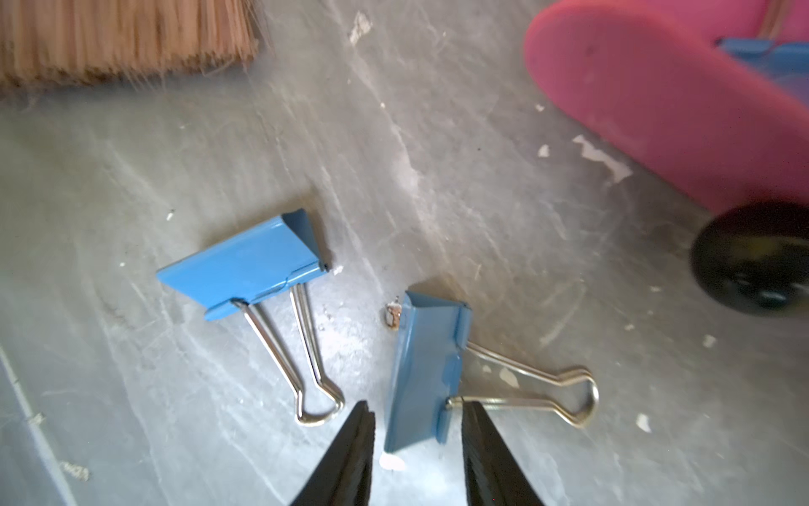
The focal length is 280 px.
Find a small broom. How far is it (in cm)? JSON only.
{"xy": [147, 44], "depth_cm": 10.3}
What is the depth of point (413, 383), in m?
0.101
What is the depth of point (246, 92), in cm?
11.2
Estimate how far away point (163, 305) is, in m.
0.123
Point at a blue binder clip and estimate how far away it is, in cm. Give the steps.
Pixel: (259, 264)
Opposite edges: (228, 238), (314, 425)
Apparent span = sqrt((314 - 228)**2 + (425 - 238)**2) = 206 px
Real span ~ 8.0 cm
Distance from the camera = focal length * real span / apparent span = 280 * 8.0 / 206 = 10.9 cm
